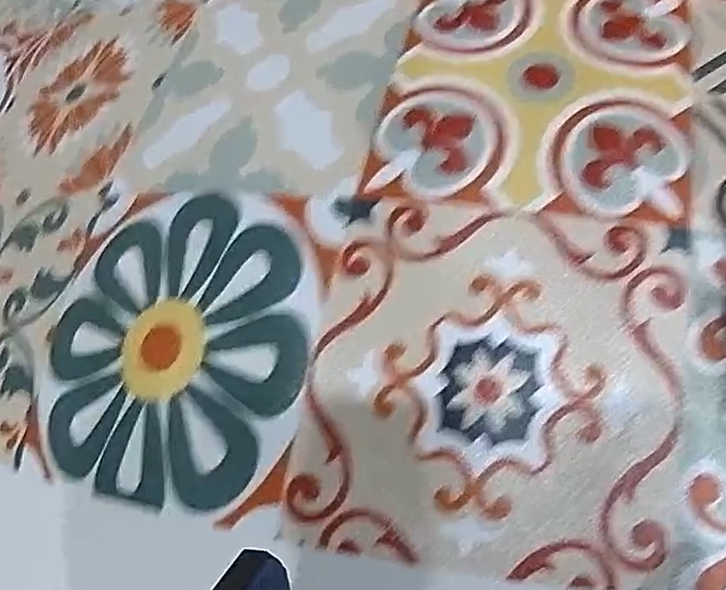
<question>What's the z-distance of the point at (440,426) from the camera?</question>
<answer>154 mm</answer>
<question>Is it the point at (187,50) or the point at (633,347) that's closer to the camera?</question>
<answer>The point at (633,347)</answer>
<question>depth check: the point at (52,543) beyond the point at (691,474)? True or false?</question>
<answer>True</answer>
